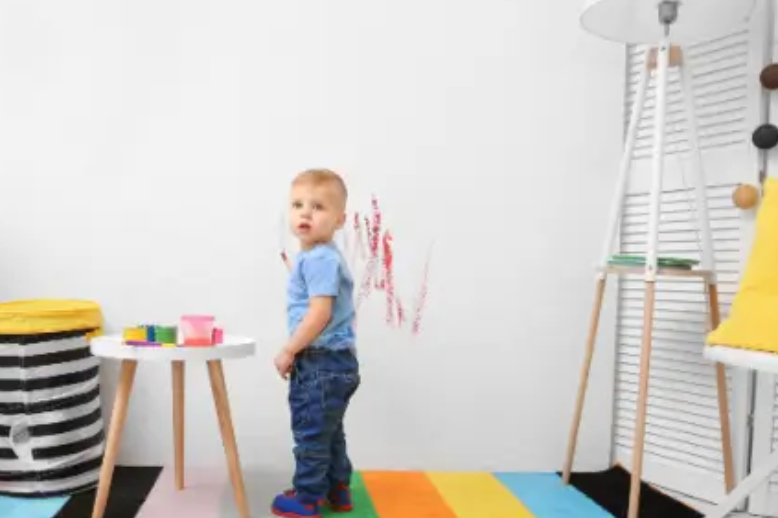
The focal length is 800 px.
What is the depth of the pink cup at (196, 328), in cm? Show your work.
Opposite edges: (179, 328), (214, 328)
Physical span: about 8.6 cm
Span in pixels = 214 - 179 = 35 px
Distance = focal length * physical span / span in pixels = 800 * 8.6 / 35 = 196.6 cm
